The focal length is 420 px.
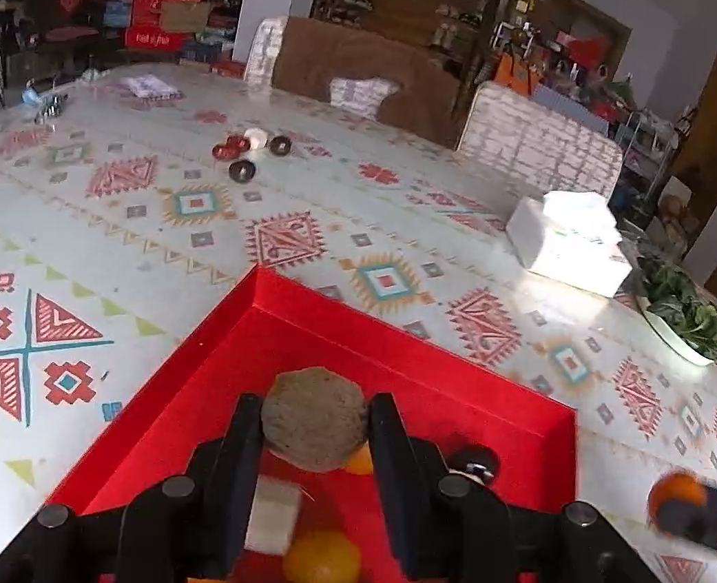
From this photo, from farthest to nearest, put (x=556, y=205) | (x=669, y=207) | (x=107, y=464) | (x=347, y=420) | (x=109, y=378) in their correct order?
(x=669, y=207)
(x=556, y=205)
(x=109, y=378)
(x=107, y=464)
(x=347, y=420)

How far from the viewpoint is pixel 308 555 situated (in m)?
0.15

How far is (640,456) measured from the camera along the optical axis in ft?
0.92

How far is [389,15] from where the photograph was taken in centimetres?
316.5

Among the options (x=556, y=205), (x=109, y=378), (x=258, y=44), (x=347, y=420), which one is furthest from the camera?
(x=258, y=44)

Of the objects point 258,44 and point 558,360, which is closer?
point 558,360

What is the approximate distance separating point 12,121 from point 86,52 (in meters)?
3.11

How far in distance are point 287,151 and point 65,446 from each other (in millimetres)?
401

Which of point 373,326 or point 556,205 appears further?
point 556,205

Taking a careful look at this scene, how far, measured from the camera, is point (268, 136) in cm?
51.9

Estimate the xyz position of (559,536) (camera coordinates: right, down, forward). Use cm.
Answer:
(4.0, 4.7, 6.6)

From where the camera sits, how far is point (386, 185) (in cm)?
49.7

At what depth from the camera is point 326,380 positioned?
12.2cm

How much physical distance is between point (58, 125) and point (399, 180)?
45.2 cm

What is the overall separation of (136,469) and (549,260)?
0.42 meters

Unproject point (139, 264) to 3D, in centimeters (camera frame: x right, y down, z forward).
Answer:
(-16.0, -2.0, 28.2)

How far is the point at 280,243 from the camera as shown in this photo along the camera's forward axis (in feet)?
1.15

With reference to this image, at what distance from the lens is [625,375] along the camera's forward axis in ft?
1.18

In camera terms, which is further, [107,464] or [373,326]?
[373,326]

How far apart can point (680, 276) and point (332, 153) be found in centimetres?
50.1

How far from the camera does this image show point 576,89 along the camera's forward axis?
2471 mm

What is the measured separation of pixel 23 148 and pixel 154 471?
42.4 cm

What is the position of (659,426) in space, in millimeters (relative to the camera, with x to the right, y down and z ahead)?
(293, 126, 316)
